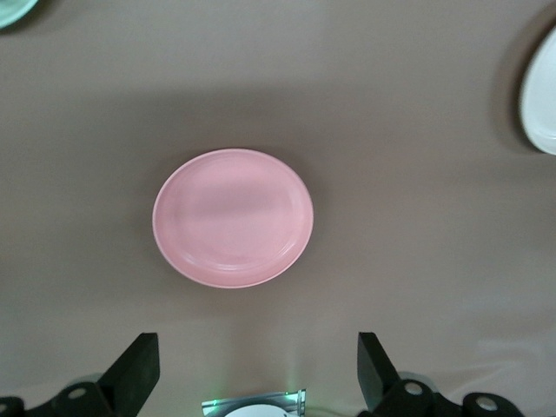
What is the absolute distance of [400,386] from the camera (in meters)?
0.106

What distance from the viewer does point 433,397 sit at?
0.100 metres

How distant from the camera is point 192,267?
449mm

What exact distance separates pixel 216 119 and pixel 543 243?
558 mm

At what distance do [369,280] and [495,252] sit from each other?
8.48 inches

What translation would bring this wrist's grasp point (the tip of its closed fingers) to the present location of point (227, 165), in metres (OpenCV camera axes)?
(-0.054, -0.118, 0.240)

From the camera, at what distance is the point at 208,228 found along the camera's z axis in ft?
1.445

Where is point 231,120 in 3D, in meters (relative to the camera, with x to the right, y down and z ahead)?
(-0.056, -0.104, 0.382)

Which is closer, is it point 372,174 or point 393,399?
point 393,399

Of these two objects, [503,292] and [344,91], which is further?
[503,292]

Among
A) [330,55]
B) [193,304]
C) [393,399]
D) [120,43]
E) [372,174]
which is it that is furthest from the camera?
[193,304]

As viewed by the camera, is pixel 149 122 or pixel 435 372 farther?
pixel 435 372

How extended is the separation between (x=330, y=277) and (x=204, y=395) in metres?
0.321

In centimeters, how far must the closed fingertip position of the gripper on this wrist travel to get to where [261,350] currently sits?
43.4

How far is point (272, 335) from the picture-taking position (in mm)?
550

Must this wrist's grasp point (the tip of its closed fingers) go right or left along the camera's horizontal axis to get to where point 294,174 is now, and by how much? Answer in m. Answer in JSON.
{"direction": "right", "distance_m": 0.026}

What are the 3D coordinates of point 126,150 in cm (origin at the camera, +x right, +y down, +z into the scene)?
(-17.4, -7.0, 37.9)

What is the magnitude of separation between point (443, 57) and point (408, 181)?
6.07 inches

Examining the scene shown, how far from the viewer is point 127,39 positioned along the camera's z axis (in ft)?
1.081

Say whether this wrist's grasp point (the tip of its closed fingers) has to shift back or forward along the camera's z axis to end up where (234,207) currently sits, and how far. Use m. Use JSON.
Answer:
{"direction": "forward", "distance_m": 0.268}

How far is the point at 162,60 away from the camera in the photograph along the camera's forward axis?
343mm

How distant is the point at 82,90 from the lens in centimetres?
34.4

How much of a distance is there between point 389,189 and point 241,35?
0.267 meters

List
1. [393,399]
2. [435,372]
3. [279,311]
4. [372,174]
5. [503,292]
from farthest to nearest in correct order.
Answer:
[435,372]
[503,292]
[279,311]
[372,174]
[393,399]

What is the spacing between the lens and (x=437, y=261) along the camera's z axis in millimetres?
533

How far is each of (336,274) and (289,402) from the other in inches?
12.07

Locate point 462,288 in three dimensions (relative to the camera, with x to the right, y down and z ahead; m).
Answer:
(0.311, 0.131, 0.571)
